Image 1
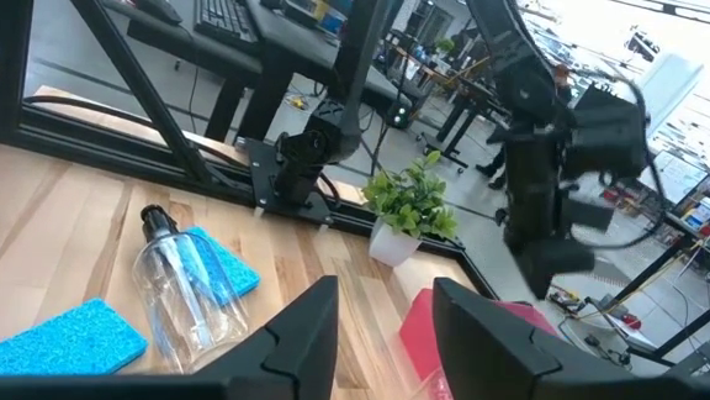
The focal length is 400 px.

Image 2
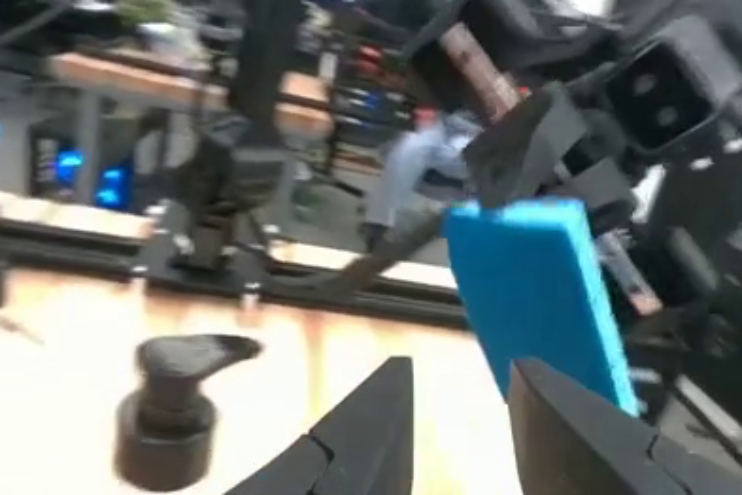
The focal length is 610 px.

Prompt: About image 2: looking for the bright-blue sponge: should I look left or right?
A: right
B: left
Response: A: right

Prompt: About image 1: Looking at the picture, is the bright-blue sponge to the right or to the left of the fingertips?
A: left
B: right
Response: A: left

